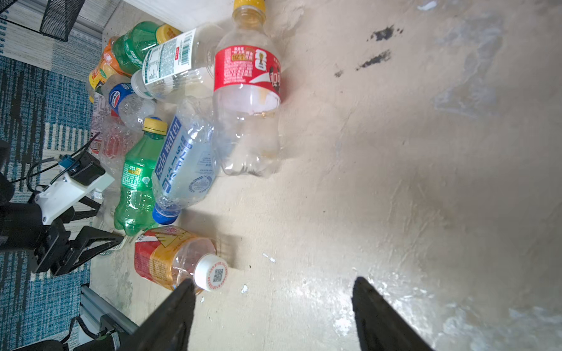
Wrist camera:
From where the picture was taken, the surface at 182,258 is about 21 centimeters away.
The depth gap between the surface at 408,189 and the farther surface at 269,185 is 7 centimeters.
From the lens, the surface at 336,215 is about 17 centimeters away.
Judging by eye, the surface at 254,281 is 22 centimeters from the camera.
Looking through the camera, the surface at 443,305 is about 13 centimeters away.
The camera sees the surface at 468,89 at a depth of 13 centimeters.
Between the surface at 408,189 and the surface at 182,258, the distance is 21 centimeters.
